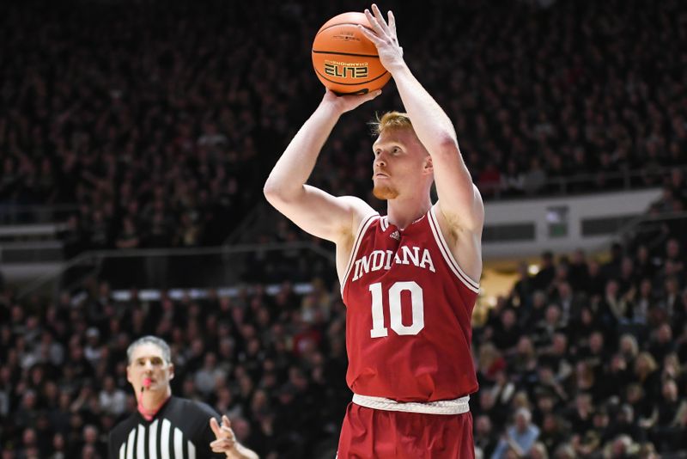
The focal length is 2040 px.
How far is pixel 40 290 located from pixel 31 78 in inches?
481

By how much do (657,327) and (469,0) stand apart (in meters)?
23.8

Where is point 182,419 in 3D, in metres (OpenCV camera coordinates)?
(-0.93, 1.09, 11.73)

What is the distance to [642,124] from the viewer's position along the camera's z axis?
3215 cm

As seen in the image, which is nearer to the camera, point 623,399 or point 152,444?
point 152,444

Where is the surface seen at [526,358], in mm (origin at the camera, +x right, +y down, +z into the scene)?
(2048, 1444, 22751)

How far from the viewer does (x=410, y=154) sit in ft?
26.6

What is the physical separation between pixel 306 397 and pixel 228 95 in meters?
17.5

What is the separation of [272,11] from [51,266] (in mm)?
15205

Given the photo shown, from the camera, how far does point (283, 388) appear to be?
24036 mm

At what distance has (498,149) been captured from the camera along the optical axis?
3348cm

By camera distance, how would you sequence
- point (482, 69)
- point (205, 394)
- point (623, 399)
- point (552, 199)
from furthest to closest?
point (482, 69)
point (552, 199)
point (205, 394)
point (623, 399)

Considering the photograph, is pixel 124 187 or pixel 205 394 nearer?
pixel 205 394

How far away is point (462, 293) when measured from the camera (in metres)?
7.86

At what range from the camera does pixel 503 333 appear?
2383cm

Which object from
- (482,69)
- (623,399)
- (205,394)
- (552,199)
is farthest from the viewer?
(482,69)

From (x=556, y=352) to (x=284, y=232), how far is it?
9474 mm

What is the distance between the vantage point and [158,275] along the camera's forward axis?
95.3 ft

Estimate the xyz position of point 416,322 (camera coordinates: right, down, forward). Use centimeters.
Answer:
(28, 35, 768)

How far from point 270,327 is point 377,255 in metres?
19.3

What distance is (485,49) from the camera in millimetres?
39586

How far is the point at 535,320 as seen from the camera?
24036 mm

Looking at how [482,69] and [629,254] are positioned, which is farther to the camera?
[482,69]
